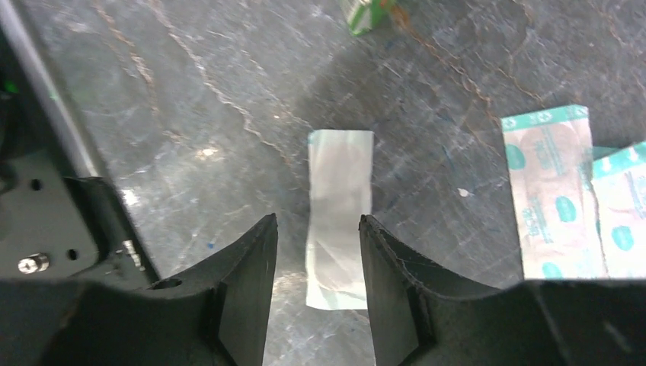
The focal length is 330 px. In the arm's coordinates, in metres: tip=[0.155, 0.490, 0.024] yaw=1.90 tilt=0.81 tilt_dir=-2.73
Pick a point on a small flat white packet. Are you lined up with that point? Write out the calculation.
Small flat white packet: at (340, 207)
Where the gripper would land if lowered vertically: (320, 216)
Error right in the image ≈ 0.009 m
Error up in the image ≈ 0.005 m
Image right, in the arm's axes = (cos(yaw), sin(yaw)) = (cos(1.90), sin(1.90)) = (-0.323, 0.946)
Image up, in the arm's axes = (-sin(yaw), cos(yaw)) = (-0.946, -0.323)
Move = error right × image right + error up × image up = 0.009 × (-0.323, 0.946) + 0.005 × (-0.946, -0.323) = (-0.008, 0.007) m
Target = tip + move = (0.155, 0.490) + (-0.008, 0.007) = (0.147, 0.497) m
Distance to move = √((-0.008)² + 0.007²) = 0.011 m
Lined up (within 0.02 m)? 0.011 < 0.02, so yes
